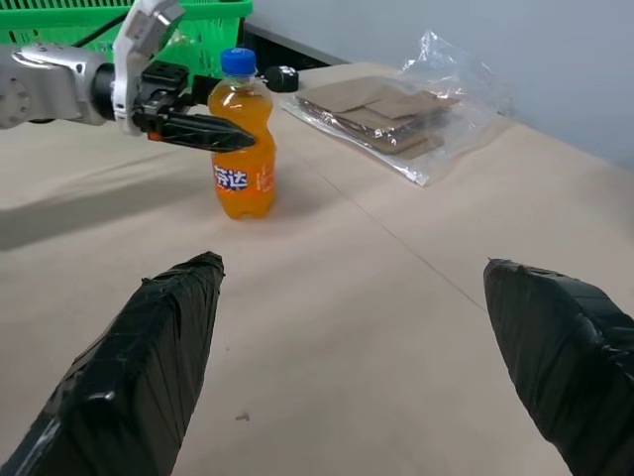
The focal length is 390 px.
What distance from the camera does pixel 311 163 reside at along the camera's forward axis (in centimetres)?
48.0

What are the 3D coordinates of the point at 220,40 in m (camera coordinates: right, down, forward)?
(-0.153, -0.327, 0.642)

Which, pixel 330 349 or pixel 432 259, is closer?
pixel 330 349

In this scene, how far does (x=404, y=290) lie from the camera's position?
0.323 m

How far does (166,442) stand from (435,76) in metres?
0.667

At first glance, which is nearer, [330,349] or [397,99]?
[330,349]

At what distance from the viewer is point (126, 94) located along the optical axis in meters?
0.299

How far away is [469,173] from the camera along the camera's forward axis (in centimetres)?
48.0

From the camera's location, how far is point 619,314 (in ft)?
0.214

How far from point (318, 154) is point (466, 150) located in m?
0.190

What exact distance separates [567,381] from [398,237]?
313 mm

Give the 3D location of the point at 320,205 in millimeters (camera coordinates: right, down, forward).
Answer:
(8, -33, 409)

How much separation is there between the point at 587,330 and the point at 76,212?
1.382 feet

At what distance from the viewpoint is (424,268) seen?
0.343 m

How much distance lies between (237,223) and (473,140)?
333mm

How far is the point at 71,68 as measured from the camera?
0.305 meters

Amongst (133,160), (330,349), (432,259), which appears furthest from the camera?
(133,160)

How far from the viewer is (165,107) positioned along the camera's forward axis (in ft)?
1.016

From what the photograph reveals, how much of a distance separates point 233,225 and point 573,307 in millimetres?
332

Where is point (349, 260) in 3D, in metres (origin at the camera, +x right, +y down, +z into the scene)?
(0.032, 0.020, 0.347)

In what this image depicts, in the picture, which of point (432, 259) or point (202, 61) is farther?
point (202, 61)

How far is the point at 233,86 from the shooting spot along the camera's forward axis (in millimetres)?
312

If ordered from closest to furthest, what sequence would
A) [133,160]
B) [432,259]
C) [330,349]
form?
[330,349] → [432,259] → [133,160]
